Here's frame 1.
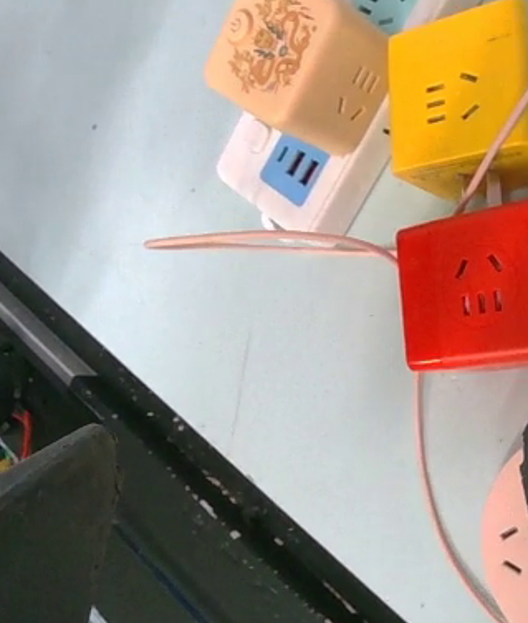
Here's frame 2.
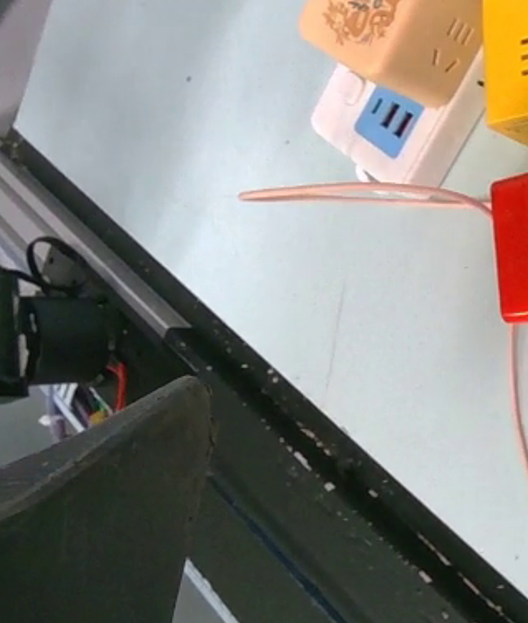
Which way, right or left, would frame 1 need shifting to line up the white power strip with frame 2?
right
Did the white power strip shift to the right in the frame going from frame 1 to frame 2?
yes
